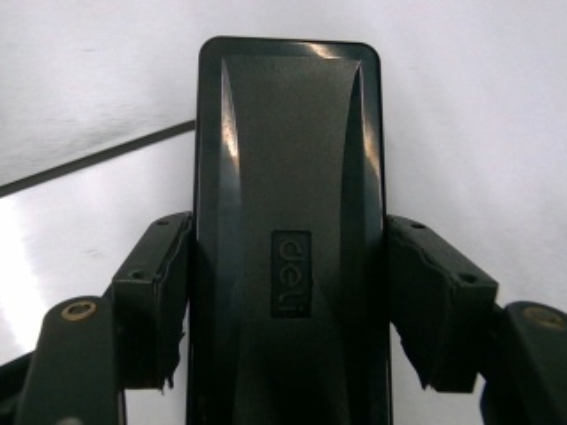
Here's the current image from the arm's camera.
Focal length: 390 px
distance camera the spot at pixel <341, 108>
A rough figure will do. -> approx. 90 millimeters
Measure the straight-line distance from the spot at pixel <488, 285> to the spot at pixel <406, 404>. A rough figure will do. -> approx. 81 millimeters
How far away does the spot at pixel <488, 285> sit from the point where this was shot? A rough figure will do. -> approx. 65 millimeters
